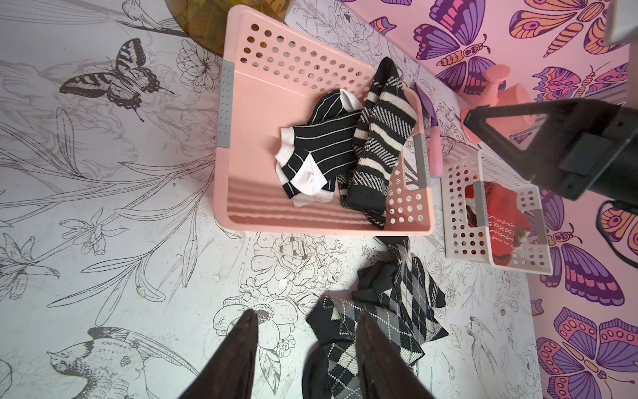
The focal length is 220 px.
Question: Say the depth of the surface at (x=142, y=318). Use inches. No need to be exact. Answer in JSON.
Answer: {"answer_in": 8}

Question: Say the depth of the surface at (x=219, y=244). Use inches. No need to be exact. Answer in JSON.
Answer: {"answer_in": 10}

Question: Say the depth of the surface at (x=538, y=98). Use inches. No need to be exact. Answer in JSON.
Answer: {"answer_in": 25}

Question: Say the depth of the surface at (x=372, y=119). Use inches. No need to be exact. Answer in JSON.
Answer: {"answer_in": 12}

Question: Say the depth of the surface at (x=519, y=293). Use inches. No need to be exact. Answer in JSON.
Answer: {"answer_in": 23}

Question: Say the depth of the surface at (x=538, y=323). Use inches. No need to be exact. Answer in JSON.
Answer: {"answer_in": 25}

